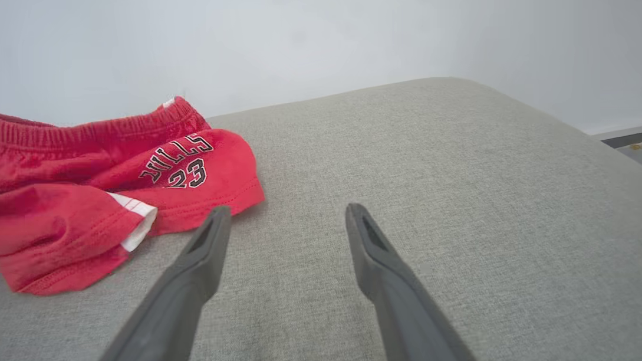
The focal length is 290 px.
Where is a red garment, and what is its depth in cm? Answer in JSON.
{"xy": [48, 194], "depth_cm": 17.9}
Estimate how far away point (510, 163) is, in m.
0.236
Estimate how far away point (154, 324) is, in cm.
6.2
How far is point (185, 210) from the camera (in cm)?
20.5
